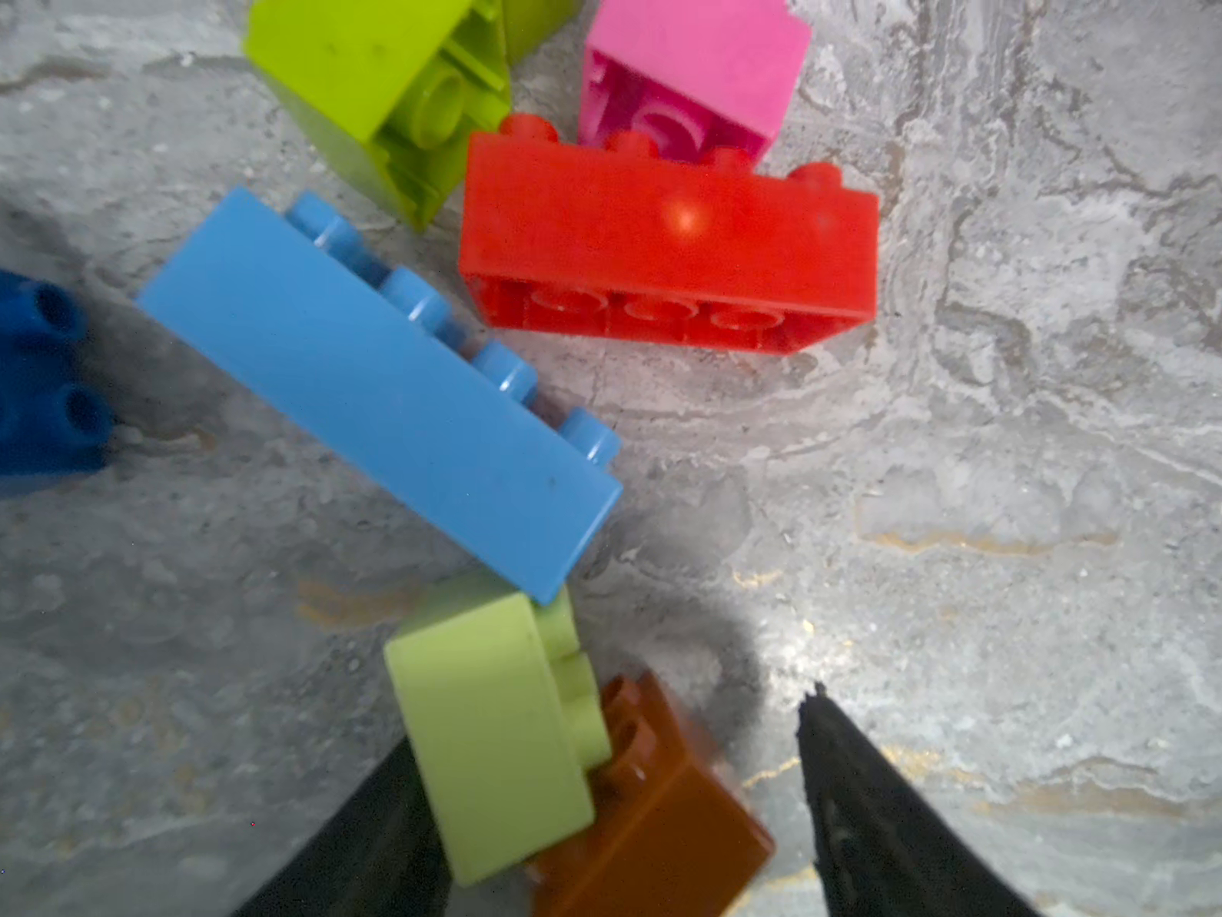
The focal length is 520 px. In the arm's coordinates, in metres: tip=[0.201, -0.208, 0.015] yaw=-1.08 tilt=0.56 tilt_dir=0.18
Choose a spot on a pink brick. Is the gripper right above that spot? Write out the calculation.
Pink brick: at (692, 68)
Where the gripper would land: (638, 727)
Gap right in the image ≈ 0.003 m
Gap up in the image ≈ 0.101 m
Image right, in the arm's axes = (cos(yaw), sin(yaw)) = (cos(-1.08), sin(-1.08)) = (0.471, -0.882)
Image up, in the arm's axes = (-sin(yaw), cos(yaw)) = (0.882, 0.471)
Move = gap right * image right + gap up * image up = 0.003 * (0.471, -0.882) + 0.101 * (0.882, 0.471) = (0.090, 0.045) m
Goal = tip + move = (0.201, -0.208) + (0.090, 0.045) = (0.291, -0.163) m
Length of the move = sqrt(0.090^2 + 0.045^2) = 0.101 m
Lined up (within 0.02 m)? 0.101 >= 0.02, so no
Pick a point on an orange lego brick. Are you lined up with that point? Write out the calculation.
Orange lego brick: at (672, 850)
Where the gripper would land: (638, 727)
Gap right in the image ≈ 0.000 m
Gap up in the image ≈ -0.006 m
Image right, in the arm's axes = (cos(yaw), sin(yaw)) = (cos(-1.08), sin(-1.08)) = (0.471, -0.882)
Image up, in the arm's axes = (-sin(yaw), cos(yaw)) = (0.882, 0.471)
Move = gap right * image right + gap up * image up = 0.000 * (0.471, -0.882) + (-0.006) * (0.882, 0.471) = (-0.005, -0.003) m
Goal = tip + move = (0.201, -0.208) + (-0.005, -0.003) = (0.196, -0.211) m
Length of the move = sqrt((-0.005)^2 + (-0.003)^2) = 0.006 m
Lined up (within 0.02 m)? 0.006 < 0.02, so yes
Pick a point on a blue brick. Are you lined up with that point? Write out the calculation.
Blue brick: at (338, 340)
Where the gripper would land: (638, 727)
Gap right in the image ≈ -0.045 m
Gap up in the image ≈ 0.060 m
Image right, in the arm's axes = (cos(yaw), sin(yaw)) = (cos(-1.08), sin(-1.08)) = (0.471, -0.882)
Image up, in the arm's axes = (-sin(yaw), cos(yaw)) = (0.882, 0.471)
Move = gap right * image right + gap up * image up = -0.045 * (0.471, -0.882) + 0.060 * (0.882, 0.471) = (0.032, 0.068) m
Goal = tip + move = (0.201, -0.208) + (0.032, 0.068) = (0.233, -0.140) m
Length of the move = sqrt(0.032^2 + 0.068^2) = 0.075 m
Lined up (within 0.02 m)? 0.075 >= 0.02, so no
